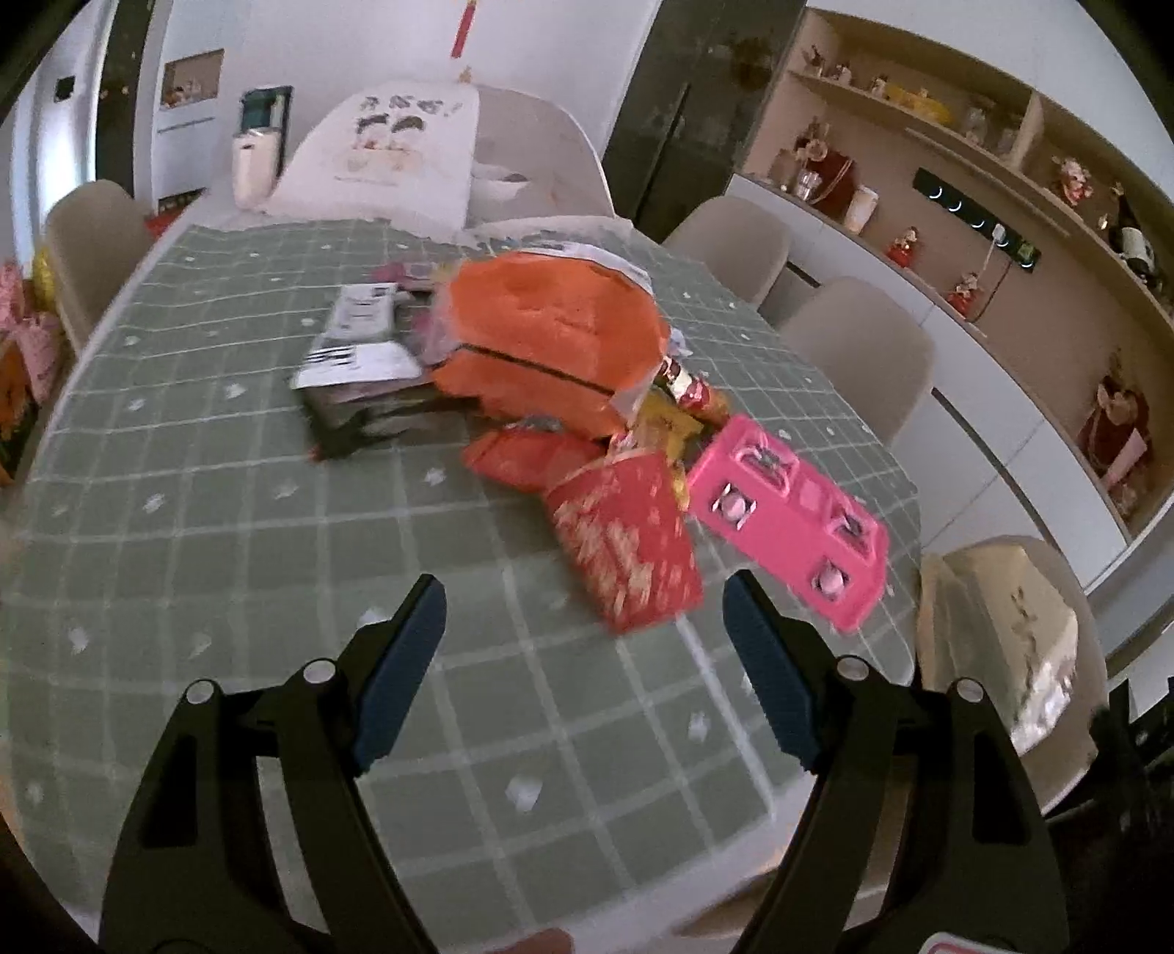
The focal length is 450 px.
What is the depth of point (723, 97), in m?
1.183
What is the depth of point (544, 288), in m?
0.254
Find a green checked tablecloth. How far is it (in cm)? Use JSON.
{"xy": [221, 529], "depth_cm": 18.0}
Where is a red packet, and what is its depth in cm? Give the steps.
Pixel: (624, 544)
Endpoints: (596, 458), (661, 622)
Apparent span = √((661 − 596)² + (622 − 458)²) = 176 px
True span ≈ 8.2 cm
Distance from the camera = focal length × true span / apparent span = 450 × 8.2 / 176 = 21.0 cm
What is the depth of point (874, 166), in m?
1.036
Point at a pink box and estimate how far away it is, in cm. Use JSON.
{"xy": [793, 514], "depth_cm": 28.2}
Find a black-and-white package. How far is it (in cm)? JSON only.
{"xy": [360, 353], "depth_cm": 25.5}
